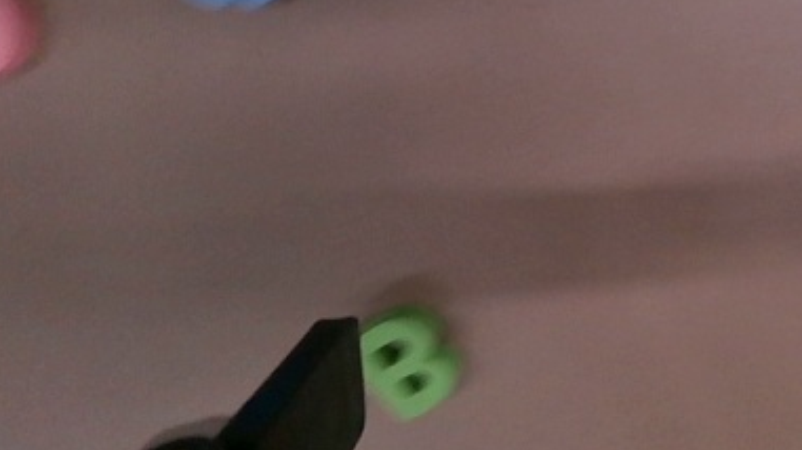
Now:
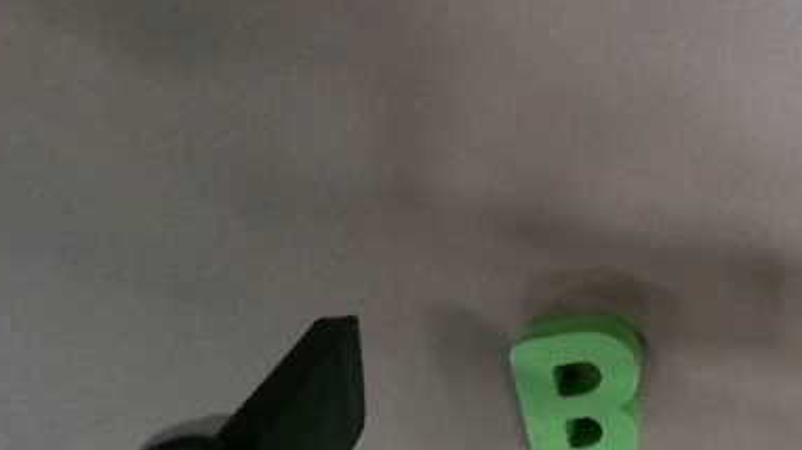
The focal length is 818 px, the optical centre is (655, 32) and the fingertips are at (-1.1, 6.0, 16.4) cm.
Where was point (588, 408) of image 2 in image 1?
[412, 368]
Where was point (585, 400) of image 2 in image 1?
[406, 364]
